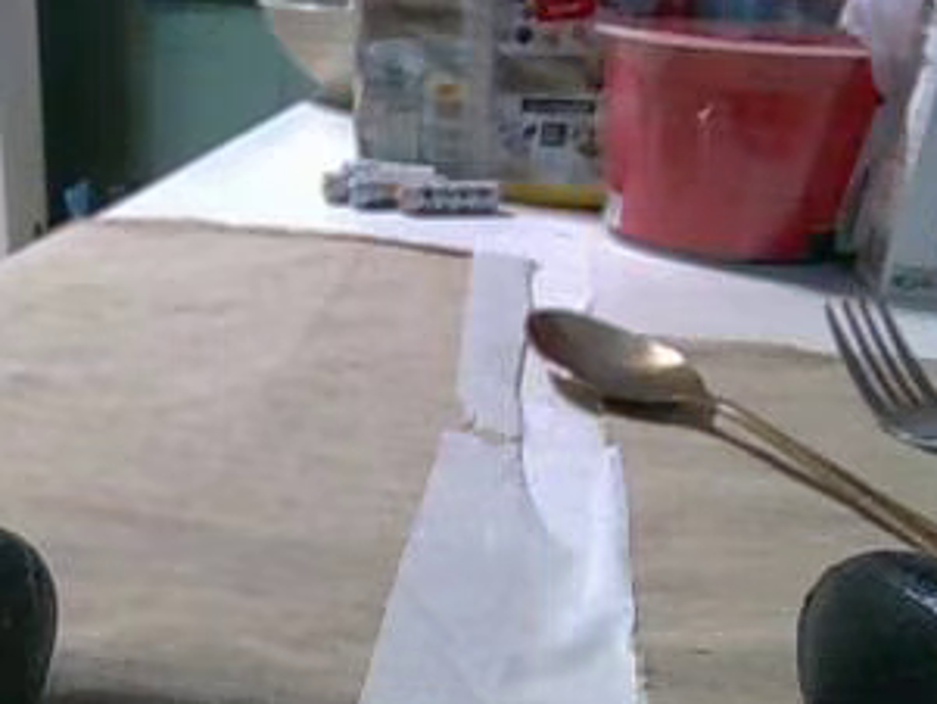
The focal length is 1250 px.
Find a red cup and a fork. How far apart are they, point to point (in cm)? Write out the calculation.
Red cup: pixel (736, 123), depth ≈ 46.1 cm
Fork: pixel (879, 359), depth ≈ 37.5 cm
Gap in the image plane ≈ 9.8 cm
Depth gap = 46.1 - 37.5 = 8.6 cm
Straight-line distance = √(gap in the image plane² + depth gap²) = √(9.8² + 8.6²) = 13.0 cm
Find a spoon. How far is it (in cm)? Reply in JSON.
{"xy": [645, 375], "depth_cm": 33.7}
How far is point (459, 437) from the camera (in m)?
0.308
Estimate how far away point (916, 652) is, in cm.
8.7
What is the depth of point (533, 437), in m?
0.310
